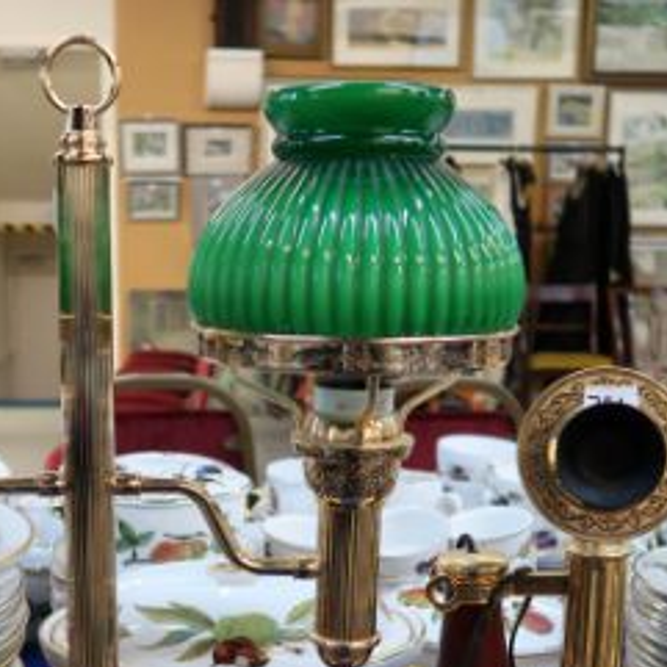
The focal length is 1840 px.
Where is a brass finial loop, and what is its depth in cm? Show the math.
Pixel: (56, 53)
Opposite edges: (45, 56), (117, 92)
Size in the image = √((117 − 45)² + (92 − 56)²) = 80 px
True size ≈ 4.2 cm
Distance from the camera = focal length × true size / size in the image = 1840 × 4.2 / 80 = 96.6 cm
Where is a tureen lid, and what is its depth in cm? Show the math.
Pixel: (231, 635)
Opposite edges: (48, 624), (419, 646)
Size in the image = √((419 − 48)² + (646 − 624)²) = 372 px
True size ≈ 23.4 cm
Distance from the camera = focal length × true size / size in the image = 1840 × 23.4 / 372 = 115.7 cm
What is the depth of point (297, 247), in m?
0.906
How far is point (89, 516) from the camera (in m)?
0.994
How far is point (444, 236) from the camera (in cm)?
90.6
